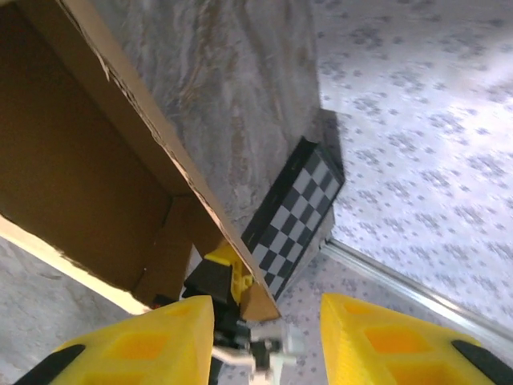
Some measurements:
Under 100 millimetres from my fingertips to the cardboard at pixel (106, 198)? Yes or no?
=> no
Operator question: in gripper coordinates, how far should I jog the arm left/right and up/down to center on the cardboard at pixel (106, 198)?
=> left: 159 millimetres, then down: 70 millimetres
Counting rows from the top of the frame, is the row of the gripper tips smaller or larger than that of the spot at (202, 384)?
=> smaller
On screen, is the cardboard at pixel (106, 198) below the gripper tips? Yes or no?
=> no
